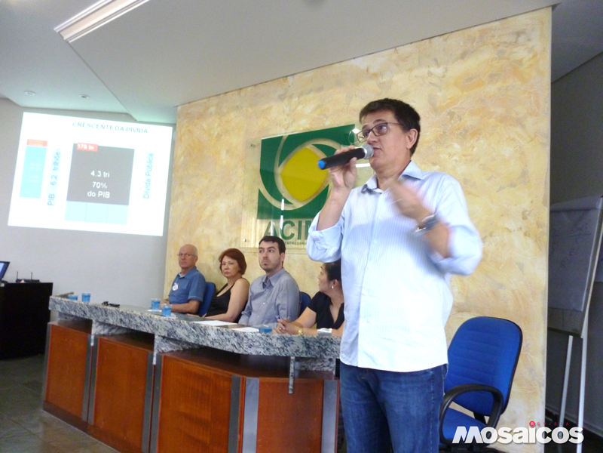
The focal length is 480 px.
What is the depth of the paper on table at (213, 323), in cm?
241.8
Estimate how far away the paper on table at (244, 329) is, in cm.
222.4
